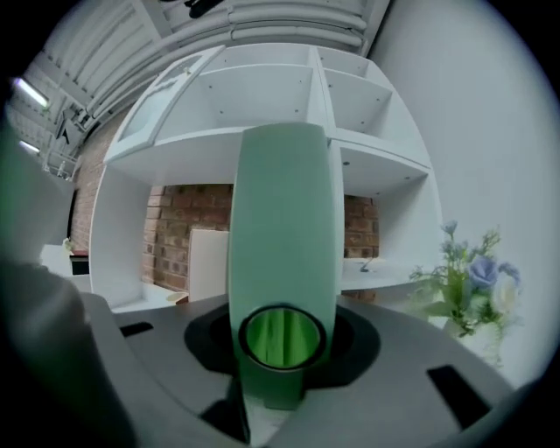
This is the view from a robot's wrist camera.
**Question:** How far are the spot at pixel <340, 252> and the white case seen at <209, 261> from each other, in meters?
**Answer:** about 0.187 m

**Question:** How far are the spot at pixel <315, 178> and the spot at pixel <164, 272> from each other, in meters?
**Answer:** about 0.725 m

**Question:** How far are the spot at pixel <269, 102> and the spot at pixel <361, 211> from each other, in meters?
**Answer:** about 0.563 m

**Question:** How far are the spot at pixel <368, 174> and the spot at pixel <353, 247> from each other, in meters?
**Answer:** about 0.299 m

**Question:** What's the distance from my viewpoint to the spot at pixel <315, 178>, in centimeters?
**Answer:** about 6.1 cm

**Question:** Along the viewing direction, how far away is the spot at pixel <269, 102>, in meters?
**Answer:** about 0.392 m

